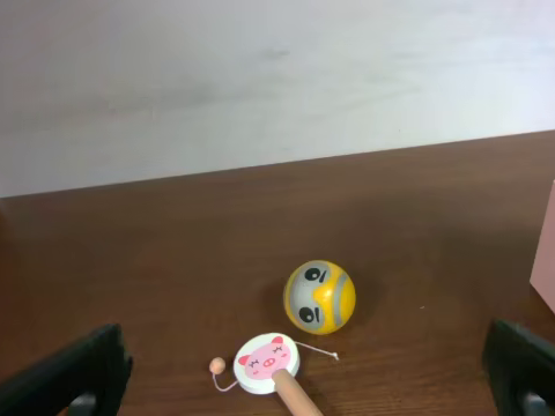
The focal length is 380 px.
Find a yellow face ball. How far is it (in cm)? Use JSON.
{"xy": [320, 288], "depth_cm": 28.2}
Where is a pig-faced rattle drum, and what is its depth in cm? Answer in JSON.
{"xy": [266, 359], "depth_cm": 28.3}
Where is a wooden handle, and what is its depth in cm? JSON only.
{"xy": [294, 396], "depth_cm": 25.2}
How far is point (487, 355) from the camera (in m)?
0.10
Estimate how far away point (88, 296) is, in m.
0.39
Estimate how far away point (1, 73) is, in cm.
56.5
